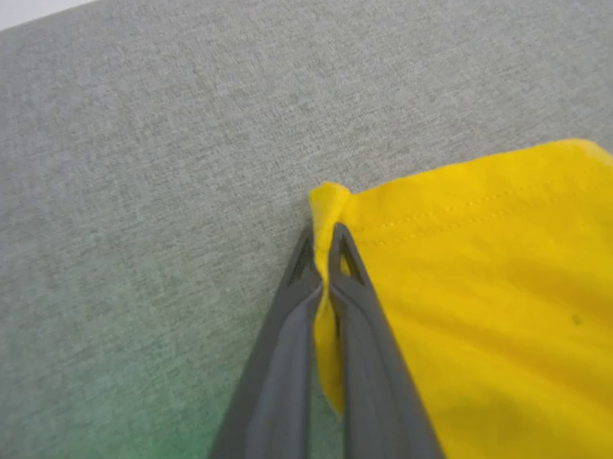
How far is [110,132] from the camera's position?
0.322 ft

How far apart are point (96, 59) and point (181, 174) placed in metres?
0.054

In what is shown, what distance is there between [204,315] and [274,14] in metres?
0.103

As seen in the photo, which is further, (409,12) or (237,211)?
(409,12)

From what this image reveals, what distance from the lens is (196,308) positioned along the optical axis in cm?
8.5

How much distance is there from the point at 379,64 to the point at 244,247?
0.251 feet

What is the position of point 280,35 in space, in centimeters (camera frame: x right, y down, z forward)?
(-0.9, -6.7, 11.2)

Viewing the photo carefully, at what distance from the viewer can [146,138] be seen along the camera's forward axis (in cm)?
9.8

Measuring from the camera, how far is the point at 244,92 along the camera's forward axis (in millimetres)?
104

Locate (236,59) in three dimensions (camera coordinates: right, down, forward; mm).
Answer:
(-23, -56, 109)

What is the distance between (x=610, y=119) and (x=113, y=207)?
158mm

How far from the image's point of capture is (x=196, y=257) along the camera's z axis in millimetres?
88

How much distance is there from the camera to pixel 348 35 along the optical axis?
0.373ft

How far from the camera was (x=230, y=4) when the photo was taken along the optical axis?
0.382 ft

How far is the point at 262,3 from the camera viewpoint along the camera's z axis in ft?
0.383

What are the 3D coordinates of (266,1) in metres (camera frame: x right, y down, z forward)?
(-0.015, -0.083, 0.117)

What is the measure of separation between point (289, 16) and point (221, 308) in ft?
0.330

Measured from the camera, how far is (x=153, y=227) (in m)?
0.090

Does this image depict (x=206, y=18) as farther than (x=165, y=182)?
Yes

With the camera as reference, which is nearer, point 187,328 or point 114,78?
point 187,328

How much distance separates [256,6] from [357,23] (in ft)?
0.121
